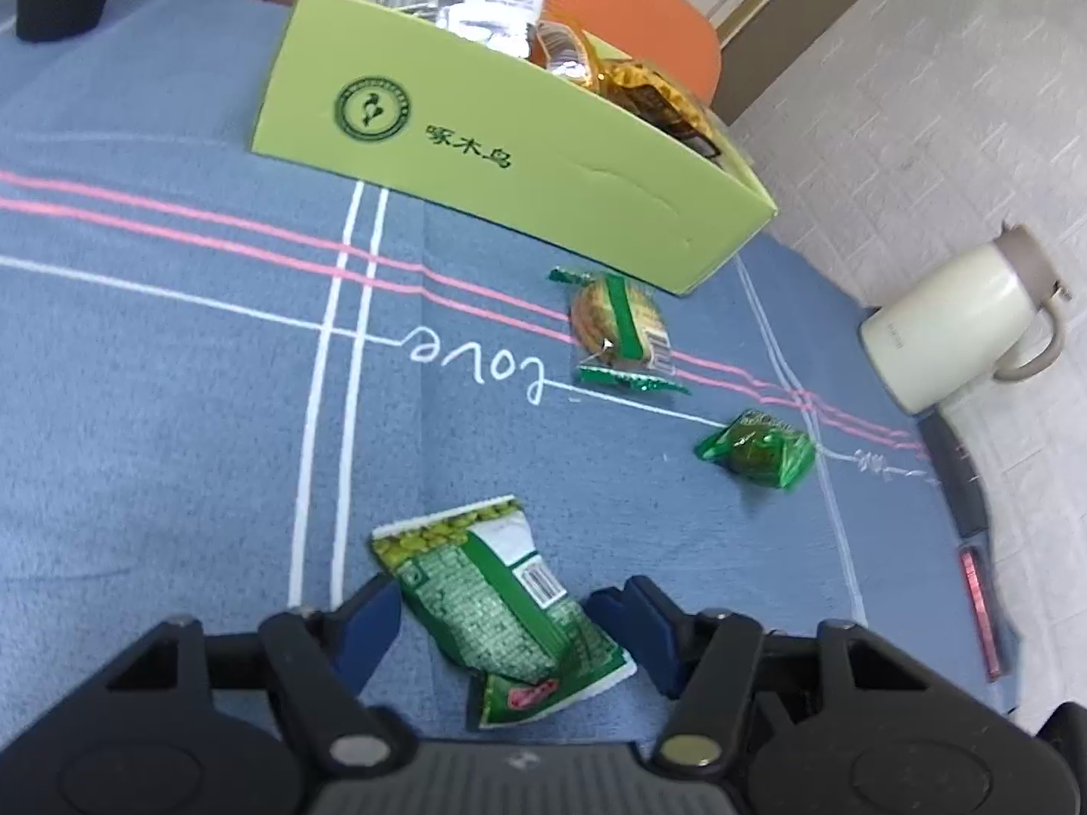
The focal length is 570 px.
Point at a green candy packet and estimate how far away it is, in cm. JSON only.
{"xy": [470, 569], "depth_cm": 16.6}
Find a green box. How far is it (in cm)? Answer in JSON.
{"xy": [365, 87], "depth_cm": 20.5}
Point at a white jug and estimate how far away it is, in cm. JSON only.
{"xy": [966, 313], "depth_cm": 46.2}
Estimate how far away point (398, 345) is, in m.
0.213
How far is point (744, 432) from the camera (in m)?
0.279
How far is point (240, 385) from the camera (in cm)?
17.0
